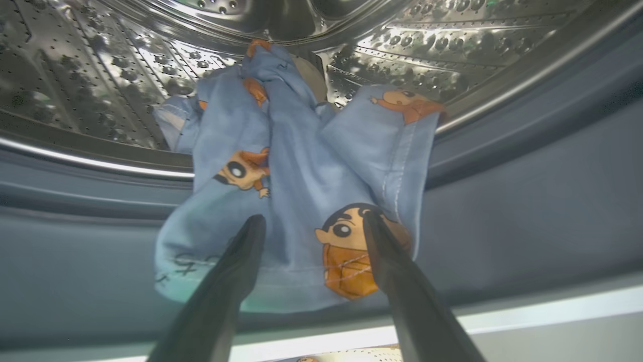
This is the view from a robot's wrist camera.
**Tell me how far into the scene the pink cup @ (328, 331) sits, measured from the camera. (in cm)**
Not in frame

